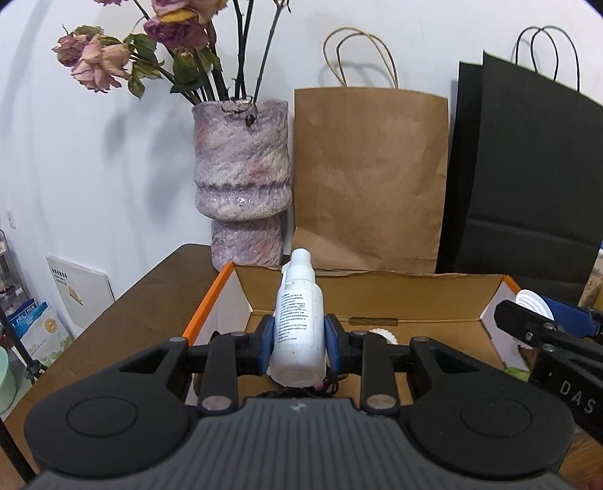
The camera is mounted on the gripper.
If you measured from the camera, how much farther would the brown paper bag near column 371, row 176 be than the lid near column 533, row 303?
208 millimeters

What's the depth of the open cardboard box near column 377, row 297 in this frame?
302 millimeters

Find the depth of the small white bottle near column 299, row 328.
133 millimeters

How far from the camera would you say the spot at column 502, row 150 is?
240 millimeters

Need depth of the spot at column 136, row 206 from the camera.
533 millimeters

